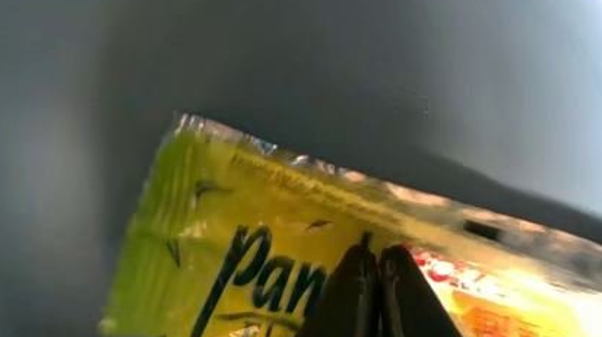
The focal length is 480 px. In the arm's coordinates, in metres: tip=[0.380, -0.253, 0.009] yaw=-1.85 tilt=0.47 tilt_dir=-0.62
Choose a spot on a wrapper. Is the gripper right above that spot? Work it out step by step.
Wrapper: pixel (253, 263)
Where the gripper would land: (358, 249)
Error right in the image ≈ -0.023 m
Error up in the image ≈ 0.000 m
Image right, in the arm's axes = (cos(yaw), sin(yaw)) = (cos(-1.85), sin(-1.85)) = (-0.276, -0.961)
Image up, in the arm's axes = (-sin(yaw), cos(yaw)) = (0.961, -0.276)
Move = error right × image right + error up × image up = -0.023 × (-0.276, -0.961) + 0.000 × (0.961, -0.276) = (0.006, 0.022) m
Goal = tip + move = (0.380, -0.253) + (0.006, 0.022) = (0.386, -0.231) m
Distance to move = √(0.006² + 0.022²) = 0.023 m
Lined up (within 0.02 m)? 0.023 ≥ 0.02, so no
